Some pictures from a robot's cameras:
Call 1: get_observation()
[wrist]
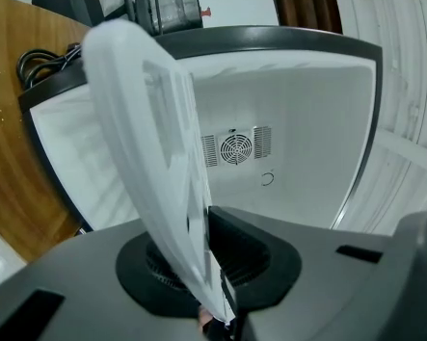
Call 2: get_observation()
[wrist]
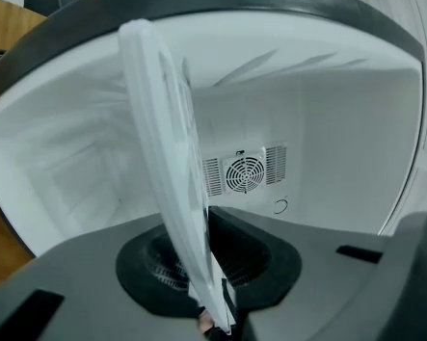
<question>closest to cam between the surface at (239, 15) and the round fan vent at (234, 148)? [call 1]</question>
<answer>Should be the round fan vent at (234, 148).</answer>
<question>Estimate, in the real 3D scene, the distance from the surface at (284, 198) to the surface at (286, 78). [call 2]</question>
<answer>Close to 0.268 meters.</answer>
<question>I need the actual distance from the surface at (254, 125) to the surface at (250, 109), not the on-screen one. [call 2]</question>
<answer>Somewhere around 0.031 meters.</answer>
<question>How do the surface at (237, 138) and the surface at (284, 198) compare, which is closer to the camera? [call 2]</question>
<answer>the surface at (237, 138)</answer>
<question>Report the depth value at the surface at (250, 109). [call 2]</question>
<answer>Somewhere near 0.241 meters.</answer>
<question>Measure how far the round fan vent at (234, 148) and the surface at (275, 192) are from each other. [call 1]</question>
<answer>0.212 meters</answer>
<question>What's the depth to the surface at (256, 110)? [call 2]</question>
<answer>Somewhere near 0.242 meters.</answer>
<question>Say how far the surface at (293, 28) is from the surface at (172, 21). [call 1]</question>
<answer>Straight line: 1.761 meters.</answer>
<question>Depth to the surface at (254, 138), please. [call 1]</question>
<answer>The depth is 0.354 meters.</answer>
